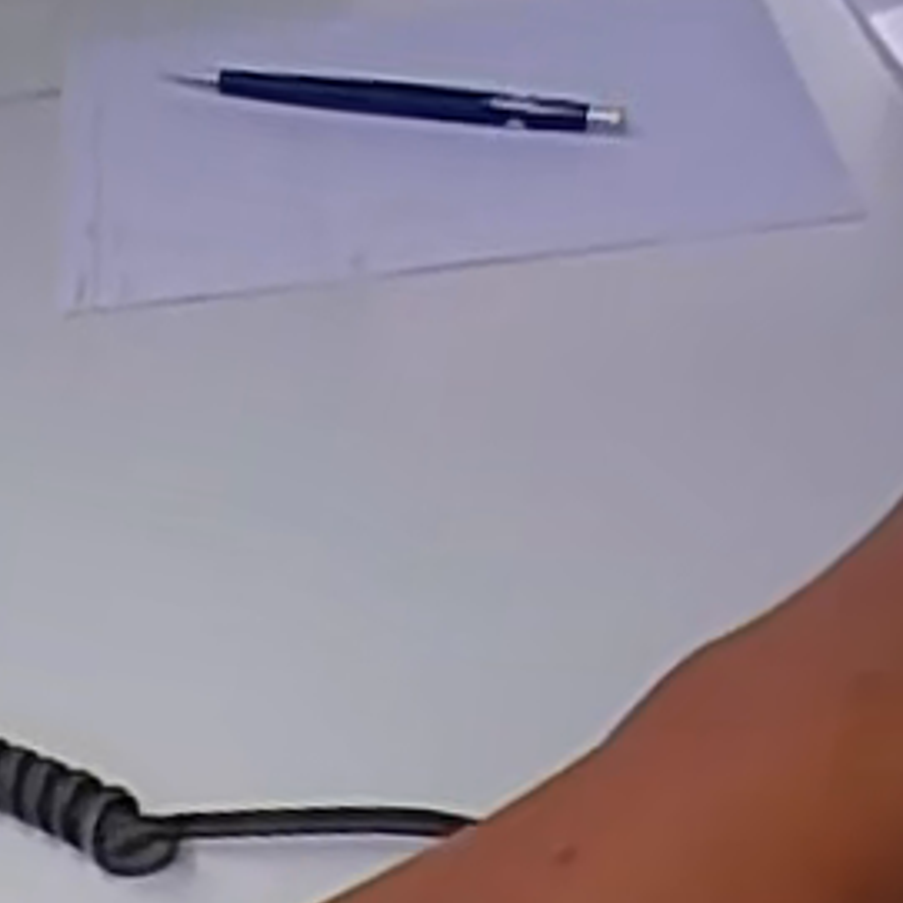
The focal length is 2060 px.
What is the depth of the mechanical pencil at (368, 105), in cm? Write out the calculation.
Opposite edges: (166, 76), (627, 123)
Real size parallel to the image plane ≈ 13.3 cm
Size in the image = √((627 - 166)² + (123 - 76)²) = 463 px
Depth = focal length × real size / size in the image = 2060 × 13.3 / 463 = 59.2 cm
